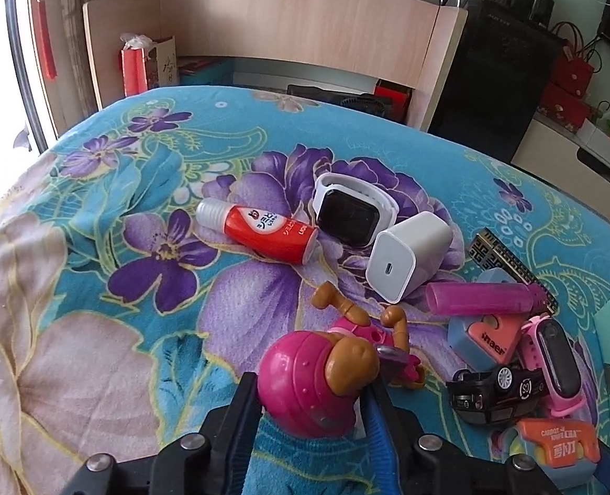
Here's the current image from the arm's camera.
Q: Compare the depth of the white smart watch near column 353, row 205 and the flowery bed cover near column 41, row 346; which is closer to the camera?
A: The nearer one is the flowery bed cover.
Q: Tell me the distance from the viewpoint to the little doll near column 317, row 388. Measure in centimetres.
A: It's 9.3 centimetres away.
Q: How far off is the surface at column 204, row 174 from whoever took this picture (centimetres)?
A: About 23.3 centimetres from the camera.
Q: The surface at column 433, row 457: more than 3 centimetres from the lens or not?
A: Yes
Q: Along the viewing direction, how far away is the surface at column 431, row 39 (centimetres)?
A: The depth is 97.9 centimetres.
Q: How far do you reckon the flowery bed cover near column 41, row 346 is from the white smart watch near column 353, row 205 (centimetres)?
A: The distance is about 20.0 centimetres.
